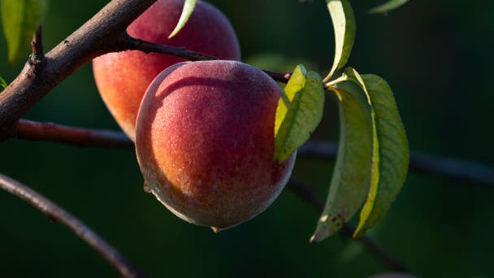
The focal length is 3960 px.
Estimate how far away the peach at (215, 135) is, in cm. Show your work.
Endpoints: (215, 60), (215, 230)
Physical span ≈ 6.7 cm
Span in pixels = 230 − 60 = 170 px
Depth = focal length × physical span / span in pixels = 3960 × 6.7 / 170 = 156.1 cm
